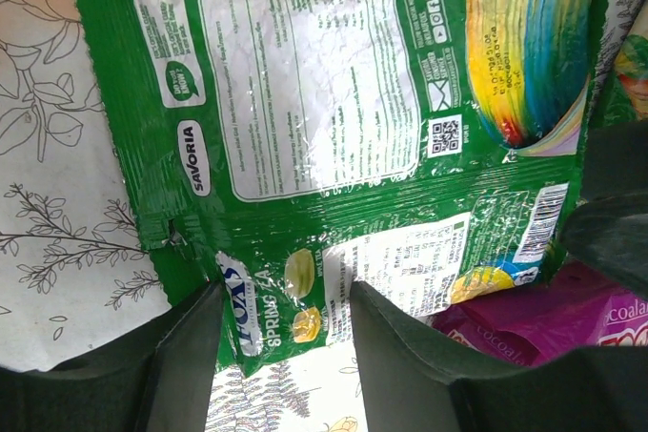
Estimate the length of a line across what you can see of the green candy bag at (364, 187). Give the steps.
Actual size ≈ 16.1 cm
Edge pixels: (128, 187), (577, 187)
Apparent size = 577 - 128 = 449 px
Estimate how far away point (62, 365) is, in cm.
7.1
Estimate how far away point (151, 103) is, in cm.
11.4
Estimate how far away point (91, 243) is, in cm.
13.0
